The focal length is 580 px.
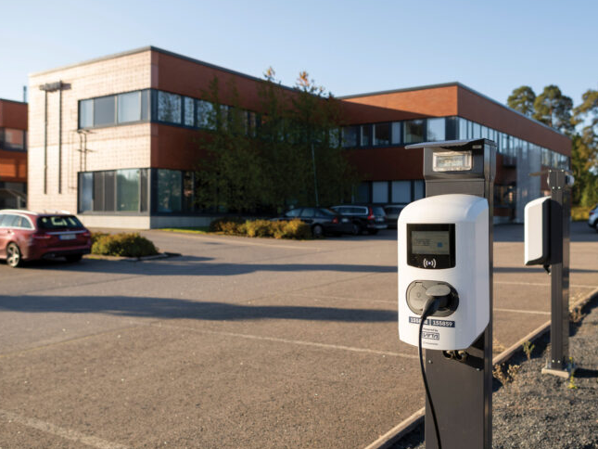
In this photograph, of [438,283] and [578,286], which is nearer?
[438,283]

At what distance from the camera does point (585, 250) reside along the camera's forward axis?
19076mm

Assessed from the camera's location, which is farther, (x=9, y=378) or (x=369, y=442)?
(x=9, y=378)

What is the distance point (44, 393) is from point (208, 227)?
25.5 metres

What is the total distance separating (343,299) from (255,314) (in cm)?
187

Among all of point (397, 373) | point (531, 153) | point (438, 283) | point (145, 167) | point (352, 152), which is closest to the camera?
point (438, 283)

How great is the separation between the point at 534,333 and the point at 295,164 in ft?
91.5

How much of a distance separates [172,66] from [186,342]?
1072 inches

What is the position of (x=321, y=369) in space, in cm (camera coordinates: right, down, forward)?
(21, 137, 555)

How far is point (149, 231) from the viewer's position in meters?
29.0

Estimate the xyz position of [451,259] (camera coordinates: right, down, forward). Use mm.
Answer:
(617, 140, 2321)

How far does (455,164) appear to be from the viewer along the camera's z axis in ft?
8.39

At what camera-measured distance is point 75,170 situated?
113 ft

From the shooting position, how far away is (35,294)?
10.8 m

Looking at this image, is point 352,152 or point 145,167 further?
point 352,152

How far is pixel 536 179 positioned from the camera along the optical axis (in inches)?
1938

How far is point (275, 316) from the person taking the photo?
8249 mm

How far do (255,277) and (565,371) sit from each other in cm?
837

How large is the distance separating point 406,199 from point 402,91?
7.40m

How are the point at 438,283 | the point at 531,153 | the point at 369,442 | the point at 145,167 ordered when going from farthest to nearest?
the point at 531,153 → the point at 145,167 → the point at 369,442 → the point at 438,283

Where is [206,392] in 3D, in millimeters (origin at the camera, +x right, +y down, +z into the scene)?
(-762, 1393, 4939)

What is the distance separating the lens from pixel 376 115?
4096 cm

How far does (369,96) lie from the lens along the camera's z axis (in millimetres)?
41350
